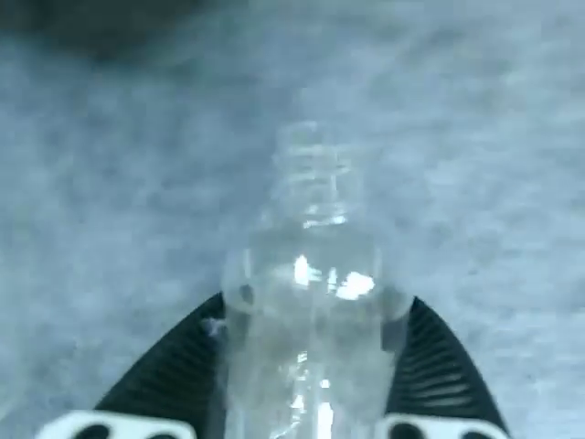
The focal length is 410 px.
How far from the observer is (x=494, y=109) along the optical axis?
3.70 inches

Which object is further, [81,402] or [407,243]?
[81,402]

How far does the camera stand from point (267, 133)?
9.8 cm

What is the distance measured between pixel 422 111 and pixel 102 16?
2.87 inches

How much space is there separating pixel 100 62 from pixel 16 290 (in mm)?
76

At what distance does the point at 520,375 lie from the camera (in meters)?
0.132

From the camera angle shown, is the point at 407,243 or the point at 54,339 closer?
the point at 407,243

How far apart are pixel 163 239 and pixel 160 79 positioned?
0.042 metres

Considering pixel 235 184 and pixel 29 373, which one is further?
pixel 29 373

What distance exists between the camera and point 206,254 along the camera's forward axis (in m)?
0.115

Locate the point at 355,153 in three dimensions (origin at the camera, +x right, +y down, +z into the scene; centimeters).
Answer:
(1.3, -1.6, 10.0)

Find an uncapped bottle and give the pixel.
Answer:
(312, 256)

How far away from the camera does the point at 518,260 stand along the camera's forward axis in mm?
112

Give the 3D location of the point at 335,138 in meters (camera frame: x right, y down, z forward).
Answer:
(0.008, -0.020, 0.098)

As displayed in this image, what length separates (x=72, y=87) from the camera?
9.5 centimetres

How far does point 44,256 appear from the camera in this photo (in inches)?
4.62

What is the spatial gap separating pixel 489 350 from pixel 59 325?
13.4cm

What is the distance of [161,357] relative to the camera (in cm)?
8.9
